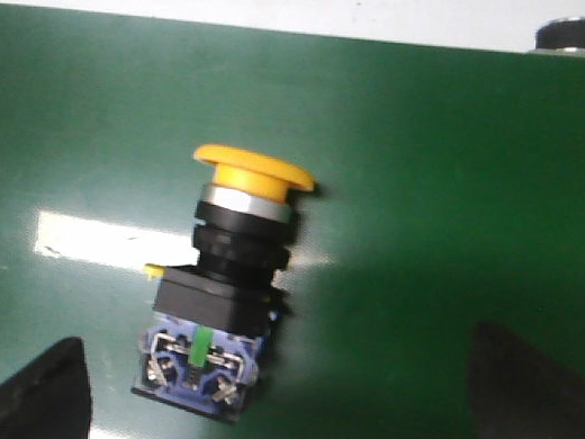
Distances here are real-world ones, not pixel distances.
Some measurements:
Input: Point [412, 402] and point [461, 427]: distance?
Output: approx 1.6 cm
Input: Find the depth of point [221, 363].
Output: Maybe 14.7 cm.
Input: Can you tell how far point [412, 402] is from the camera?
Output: About 17.0 cm from the camera.
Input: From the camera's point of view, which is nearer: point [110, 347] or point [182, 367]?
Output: Point [182, 367] is closer to the camera.
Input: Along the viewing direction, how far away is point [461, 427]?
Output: Roughly 16.8 cm from the viewpoint.
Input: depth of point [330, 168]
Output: Maybe 17.8 cm.
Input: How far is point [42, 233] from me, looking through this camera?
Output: I'd say 18.3 cm.
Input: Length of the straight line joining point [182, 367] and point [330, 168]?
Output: approx 7.7 cm
